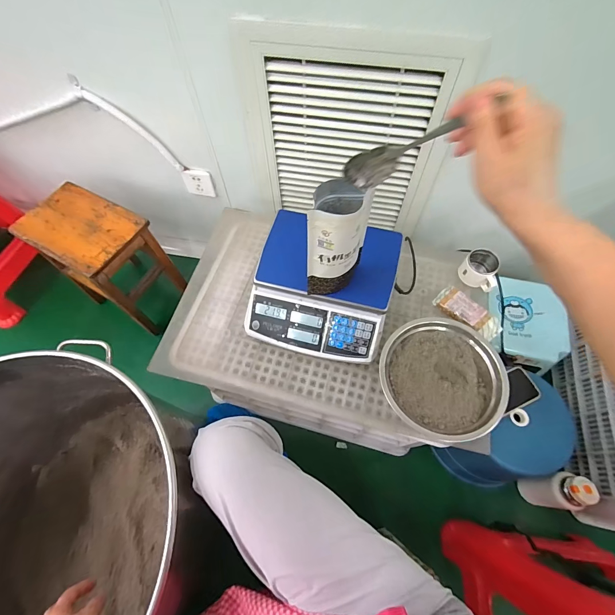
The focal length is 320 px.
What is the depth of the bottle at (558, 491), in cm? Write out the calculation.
Edges: (517, 484), (600, 496)
True span ≈ 20.3 cm
Span in the image = √((600 - 517)² + (496 - 484)²) = 84 px
Depth = focal length × true span / span in the image = 320 × 20.3 / 84 = 77.3 cm
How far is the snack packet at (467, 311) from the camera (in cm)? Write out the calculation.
Edges: (439, 292), (498, 334)
True span ≈ 15.2 cm
Span in the image = √((498 - 439)² + (334 - 292)²) = 72 px
Depth = focal length × true span / span in the image = 320 × 15.2 / 72 = 67.6 cm
